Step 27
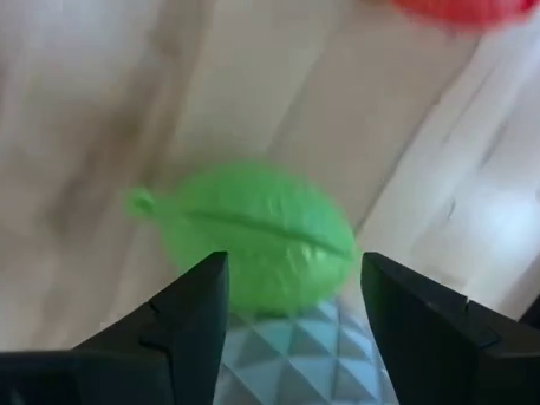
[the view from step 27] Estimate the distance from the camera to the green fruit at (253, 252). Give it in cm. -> 12.3 centimeters
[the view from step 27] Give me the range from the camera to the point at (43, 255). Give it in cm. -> 14.9 centimeters
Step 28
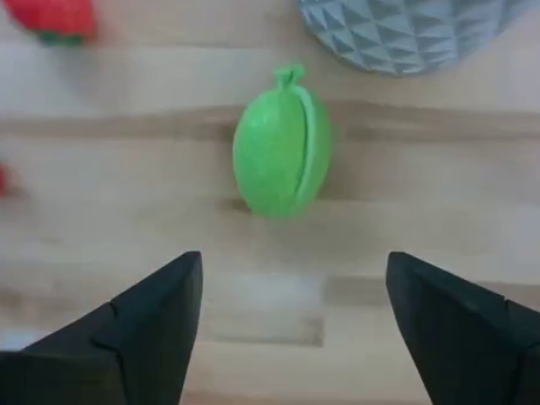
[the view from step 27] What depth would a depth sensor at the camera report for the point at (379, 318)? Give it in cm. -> 9.3 centimeters
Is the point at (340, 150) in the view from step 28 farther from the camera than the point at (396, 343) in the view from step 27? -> yes
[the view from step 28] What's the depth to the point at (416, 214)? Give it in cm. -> 23.0 centimeters
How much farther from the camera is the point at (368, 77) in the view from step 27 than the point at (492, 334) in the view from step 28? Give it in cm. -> 8.7 centimeters
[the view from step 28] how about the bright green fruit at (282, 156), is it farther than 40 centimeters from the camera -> no
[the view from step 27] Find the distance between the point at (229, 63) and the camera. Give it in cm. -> 13.8 centimeters
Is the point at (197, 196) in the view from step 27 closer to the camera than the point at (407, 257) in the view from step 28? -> no
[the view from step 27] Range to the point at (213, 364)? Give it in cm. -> 8.4 centimeters
